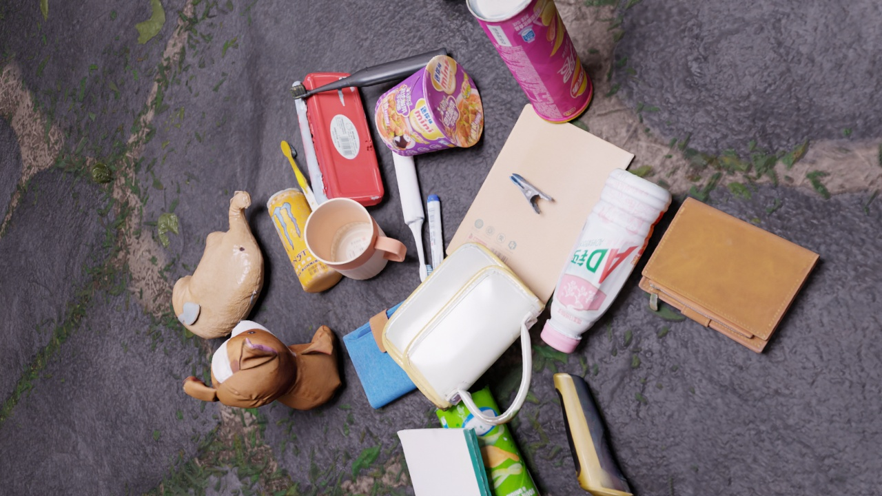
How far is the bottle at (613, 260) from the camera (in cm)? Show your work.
Opposite edges: (644, 178), (557, 350)
True size ≈ 20.2 cm
Size in pixels = √((644 - 557)² + (350 - 178)²) = 193 px
Focal length ≈ 630 px
Distance = focal length × true size / size in pixels = 630 × 20.2 / 193 = 65.9 cm
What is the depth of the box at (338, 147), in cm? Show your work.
Opposite edges: (332, 72), (361, 204)
True size ≈ 18.7 cm
Size in pixels = √((361 - 332)² + (204 - 72)²) = 135 px
Distance = focal length × true size / size in pixels = 630 × 18.7 / 135 = 87.3 cm
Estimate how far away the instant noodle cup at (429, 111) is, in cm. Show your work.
Opposite edges: (374, 110), (483, 110)
True size ≈ 13.3 cm
Size in pixels = 483 - 374 = 109 px
Distance = focal length × true size / size in pixels = 630 × 13.3 / 109 = 76.9 cm
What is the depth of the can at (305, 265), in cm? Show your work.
Opposite edges: (280, 190), (326, 289)
True size ≈ 15.3 cm
Size in pixels = √((326 - 280)² + (289 - 190)²) = 109 px
Distance = focal length × true size / size in pixels = 630 × 15.3 / 109 = 88.4 cm
